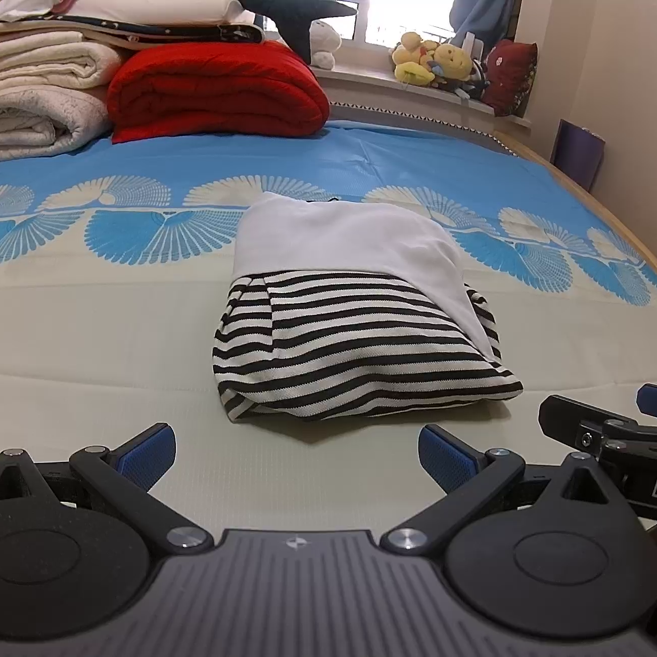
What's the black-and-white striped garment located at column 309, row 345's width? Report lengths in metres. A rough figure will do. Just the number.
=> 0.13
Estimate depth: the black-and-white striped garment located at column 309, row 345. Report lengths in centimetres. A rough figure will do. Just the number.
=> 30
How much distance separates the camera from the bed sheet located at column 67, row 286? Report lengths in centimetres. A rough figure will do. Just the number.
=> 42
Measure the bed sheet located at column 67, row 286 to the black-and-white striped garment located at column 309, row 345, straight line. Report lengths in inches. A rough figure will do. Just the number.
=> 13
